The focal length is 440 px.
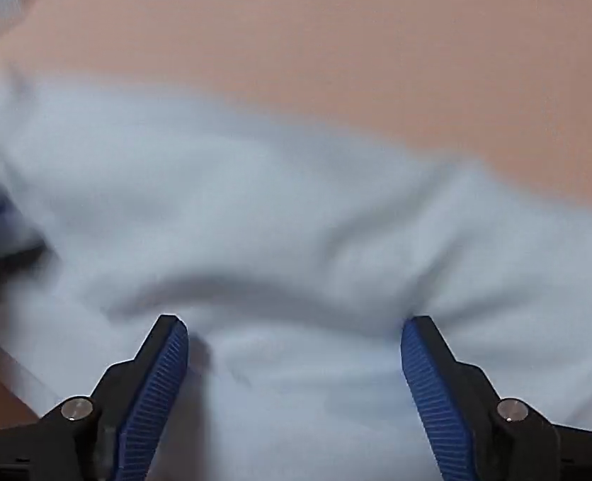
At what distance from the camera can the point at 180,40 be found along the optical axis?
9.53 inches

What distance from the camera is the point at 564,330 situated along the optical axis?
12.1 centimetres

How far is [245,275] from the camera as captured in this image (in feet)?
0.465

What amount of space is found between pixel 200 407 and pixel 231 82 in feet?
0.523

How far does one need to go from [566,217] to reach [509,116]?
0.061 m

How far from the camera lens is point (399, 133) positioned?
183mm

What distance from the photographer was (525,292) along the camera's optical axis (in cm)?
12.9

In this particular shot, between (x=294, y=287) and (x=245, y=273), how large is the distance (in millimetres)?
17

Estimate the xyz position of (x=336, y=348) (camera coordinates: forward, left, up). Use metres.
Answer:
(0.136, -0.013, -0.034)

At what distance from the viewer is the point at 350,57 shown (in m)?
0.210

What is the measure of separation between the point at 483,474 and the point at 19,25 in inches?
17.88

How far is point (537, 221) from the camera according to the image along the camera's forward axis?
14.0cm

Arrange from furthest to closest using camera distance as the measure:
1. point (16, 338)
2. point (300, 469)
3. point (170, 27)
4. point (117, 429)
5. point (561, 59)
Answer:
point (170, 27)
point (561, 59)
point (16, 338)
point (300, 469)
point (117, 429)

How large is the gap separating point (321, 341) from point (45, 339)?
10.8 centimetres

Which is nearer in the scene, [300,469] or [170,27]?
[300,469]

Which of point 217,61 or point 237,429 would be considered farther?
point 217,61

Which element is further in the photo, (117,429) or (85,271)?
(85,271)

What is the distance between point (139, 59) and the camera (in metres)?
0.241

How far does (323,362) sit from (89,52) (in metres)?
0.258

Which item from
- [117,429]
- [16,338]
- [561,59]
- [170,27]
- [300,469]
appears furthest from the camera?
[170,27]

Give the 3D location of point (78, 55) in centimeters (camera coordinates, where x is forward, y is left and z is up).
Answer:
(26.0, 15.4, 12.8)

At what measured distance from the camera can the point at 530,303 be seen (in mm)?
127

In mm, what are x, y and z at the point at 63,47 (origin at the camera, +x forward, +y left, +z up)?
(272, 176, 143)
